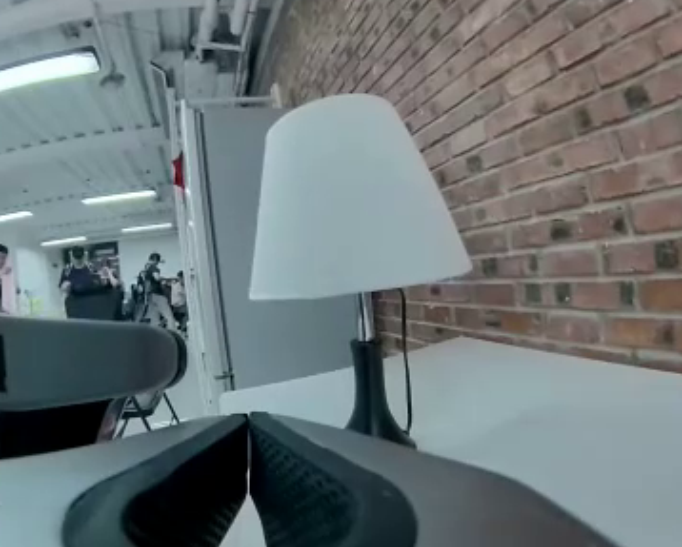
Along the camera's viewing axis, the lamp at 351,206 is 22.0 cm out.
From the spot at pixel 204,126 to the lamp at 351,206 it is 77.1 cm.
The spot at pixel 204,126 sits 74.3 cm from the camera.
In the real scene, the spot at pixel 162,370 and the spot at pixel 94,107 are separated by 355.8 cm, point to point.
When the spot at pixel 162,370 and the spot at pixel 324,121 are compared by camera distance, the farther is the spot at pixel 324,121.
Between the spot at pixel 174,84 and the spot at pixel 248,27, the greater distance from the camera belongs to the spot at pixel 174,84.
The spot at pixel 94,107 is at a depth of 199.8 cm.
